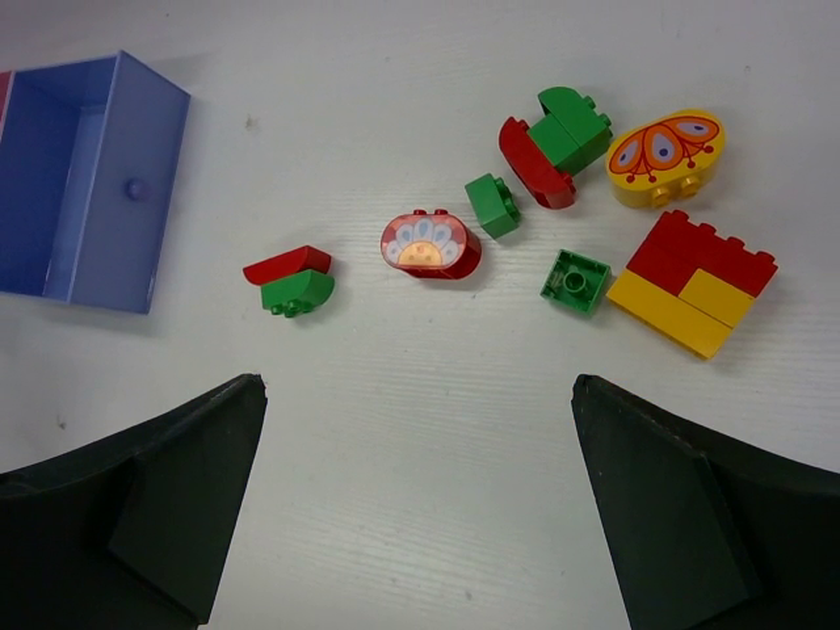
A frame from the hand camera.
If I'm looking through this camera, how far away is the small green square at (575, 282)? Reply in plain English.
The small green square at (575, 282) lies at roughly 12.6 inches from the camera.
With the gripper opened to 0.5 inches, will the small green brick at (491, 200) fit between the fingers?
no
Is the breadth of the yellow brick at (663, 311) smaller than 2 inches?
yes
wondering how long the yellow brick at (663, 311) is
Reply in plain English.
Along its longest axis, the yellow brick at (663, 311) measures 2.5 inches.
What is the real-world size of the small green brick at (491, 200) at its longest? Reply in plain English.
Taking its longest dimension, the small green brick at (491, 200) measures about 1.6 inches.
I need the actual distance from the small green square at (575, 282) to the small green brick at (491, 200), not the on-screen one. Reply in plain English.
The distance of the small green square at (575, 282) from the small green brick at (491, 200) is about 2.9 inches.
